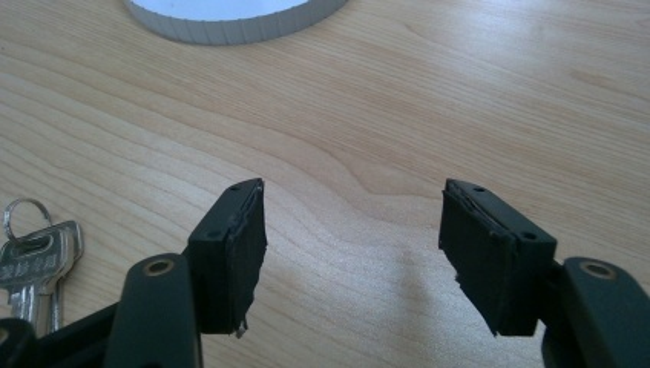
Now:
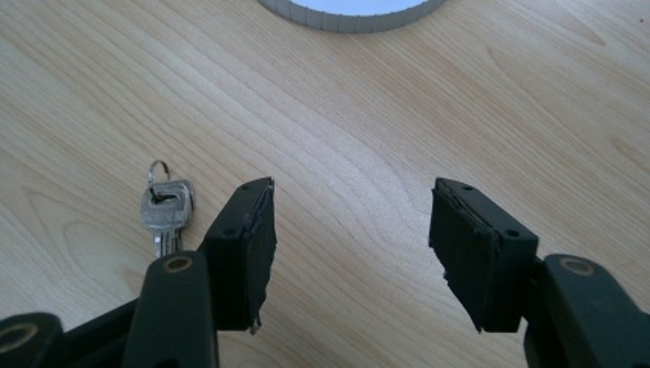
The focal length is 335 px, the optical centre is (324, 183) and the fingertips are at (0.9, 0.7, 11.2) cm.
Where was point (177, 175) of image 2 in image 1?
[61, 220]
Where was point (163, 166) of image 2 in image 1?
[39, 209]
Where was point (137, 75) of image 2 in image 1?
[22, 125]
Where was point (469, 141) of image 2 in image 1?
[413, 108]
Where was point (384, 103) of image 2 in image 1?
[306, 93]
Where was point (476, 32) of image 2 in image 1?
[388, 15]
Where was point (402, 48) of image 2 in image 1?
[316, 42]
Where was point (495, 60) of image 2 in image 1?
[416, 32]
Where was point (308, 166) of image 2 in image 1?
[228, 174]
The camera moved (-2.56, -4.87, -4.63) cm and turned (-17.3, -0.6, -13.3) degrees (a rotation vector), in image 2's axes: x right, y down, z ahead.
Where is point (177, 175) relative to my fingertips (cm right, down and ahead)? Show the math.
Match in image 1: (61, 220)
Lens distortion: small
With the camera's turn undone = (61, 220) rotated by (17.3, 0.6, 13.3) degrees = (67, 55)
Shift in y = 55 - 175 = -120 px
Pixels from centre = 55 - 183 = -128 px
Depth = (focal length * move down - pixels from centre * move ahead) / shift = (335 * (-4.87) - (-128) * (-4.63)) / (-120) = (-1631.45 - 592.64) / (-120) = -2224.09 / (-120) = 18.5 cm
Right of the camera = (x - centre x) * depth / focal length = (177 - 324) * 18.5 / 335 = -8.1 cm
Down from the camera = (y - centre y) * depth / focal length = (175 - 183) * 18.5 / 335 = -0.4 cm
Offset = (right, down, depth) - fingertips = (-8.1, -0.4, 18.5) - (0.9, 0.7, 11.2) = (-9.0, -1.1, 7.3) cm
Between the fingers? no
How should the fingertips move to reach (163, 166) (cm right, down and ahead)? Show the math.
Match in image 1: (39, 209)
Lens distortion: small
With the camera's turn undone = (39, 209) rotated by (17.3, 0.6, 13.3) degrees = (44, 38)
Shift in y = 38 - 166 = -128 px
Pixels from centre = 38 - 183 = -145 px
Depth = (focal length * move down - pixels from centre * move ahead) / shift = (335 * (-4.87) - (-145) * (-4.63)) / (-128) = (-1631.45 - 671.35) / (-128) = -2302.8 / (-128) = 18.0 cm
Right of the camera = (x - centre x) * depth / focal length = (163 - 324) * 18.0 / 335 = -8.7 cm
Down from the camera = (y - centre y) * depth / focal length = (166 - 183) * 18.0 / 335 = -0.9 cm
Offset = (right, down, depth) - fingertips = (-8.7, -0.9, 18.0) - (0.9, 0.7, 11.2) = (-9.6, -1.6, 6.8) cm
Between the fingers? no
